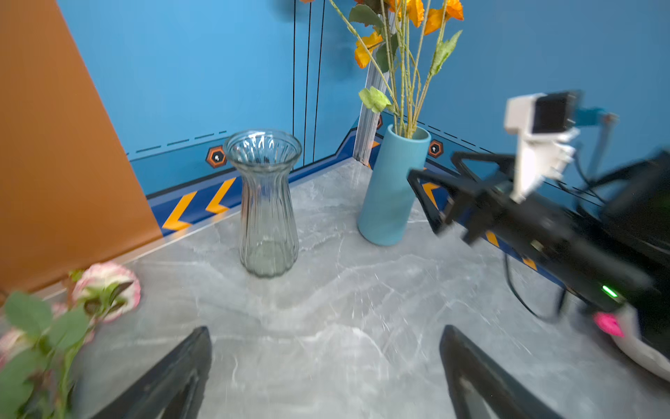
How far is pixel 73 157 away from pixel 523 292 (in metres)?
0.767

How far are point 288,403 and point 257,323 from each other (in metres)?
0.106

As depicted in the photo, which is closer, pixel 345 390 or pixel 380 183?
pixel 345 390

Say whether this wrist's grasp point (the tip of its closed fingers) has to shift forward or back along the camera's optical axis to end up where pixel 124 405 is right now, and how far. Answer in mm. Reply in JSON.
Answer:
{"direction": "back", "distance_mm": 37}

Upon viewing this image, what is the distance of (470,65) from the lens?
508mm

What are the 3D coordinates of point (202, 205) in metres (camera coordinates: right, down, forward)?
(-0.265, 0.001, 0.500)

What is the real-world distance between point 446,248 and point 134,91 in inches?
24.06

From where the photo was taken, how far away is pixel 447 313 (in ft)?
1.302

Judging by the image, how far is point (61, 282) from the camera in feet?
1.214

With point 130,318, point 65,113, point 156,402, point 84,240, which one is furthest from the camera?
point 84,240

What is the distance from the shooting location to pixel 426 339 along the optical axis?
36.2cm

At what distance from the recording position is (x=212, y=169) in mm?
477

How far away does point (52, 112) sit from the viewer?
29.1 centimetres

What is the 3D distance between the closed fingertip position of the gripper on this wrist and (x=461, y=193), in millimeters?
201

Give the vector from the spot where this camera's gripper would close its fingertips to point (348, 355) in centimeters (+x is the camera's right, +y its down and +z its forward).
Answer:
(3.2, 14.8, 23.9)

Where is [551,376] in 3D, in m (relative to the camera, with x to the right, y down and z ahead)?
(0.331, 0.234, 0.344)

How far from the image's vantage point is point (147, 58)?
1.073 feet

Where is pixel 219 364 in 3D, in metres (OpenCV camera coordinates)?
(-0.141, 0.196, 0.309)

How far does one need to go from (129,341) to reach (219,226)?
217 mm

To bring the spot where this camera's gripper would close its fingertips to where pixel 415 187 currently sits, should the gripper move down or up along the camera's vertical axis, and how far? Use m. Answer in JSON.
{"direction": "up", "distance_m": 0.072}

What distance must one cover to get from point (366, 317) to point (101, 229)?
0.461m

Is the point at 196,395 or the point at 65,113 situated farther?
the point at 65,113

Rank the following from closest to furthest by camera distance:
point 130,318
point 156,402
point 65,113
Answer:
point 156,402
point 65,113
point 130,318

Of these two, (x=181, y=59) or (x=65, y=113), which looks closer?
(x=65, y=113)

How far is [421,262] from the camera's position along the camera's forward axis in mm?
472

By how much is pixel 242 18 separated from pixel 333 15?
20.6 cm

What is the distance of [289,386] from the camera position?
0.983ft
